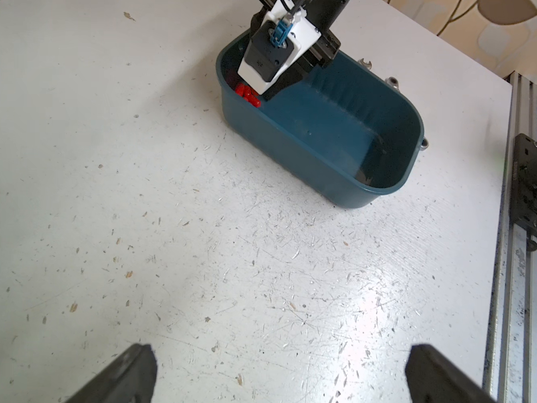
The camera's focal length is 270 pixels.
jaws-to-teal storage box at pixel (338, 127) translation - 0.080 meters right, 0.006 meters up, 0.326 meters forward
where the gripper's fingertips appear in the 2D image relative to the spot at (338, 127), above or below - below
